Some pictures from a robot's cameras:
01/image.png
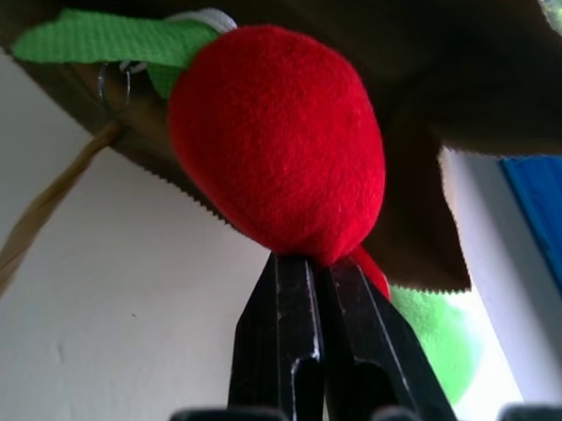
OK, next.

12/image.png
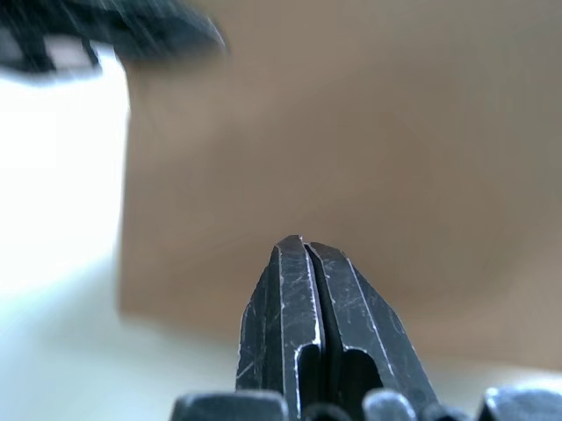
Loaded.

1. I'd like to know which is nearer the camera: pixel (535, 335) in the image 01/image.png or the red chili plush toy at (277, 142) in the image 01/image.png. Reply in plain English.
The red chili plush toy at (277, 142) in the image 01/image.png, it seems.
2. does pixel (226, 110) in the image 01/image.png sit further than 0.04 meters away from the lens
yes
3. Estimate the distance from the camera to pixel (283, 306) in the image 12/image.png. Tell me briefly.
0.065 meters from the camera.
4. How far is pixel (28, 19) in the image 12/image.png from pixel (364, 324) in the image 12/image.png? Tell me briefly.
Roughly 0.163 meters.
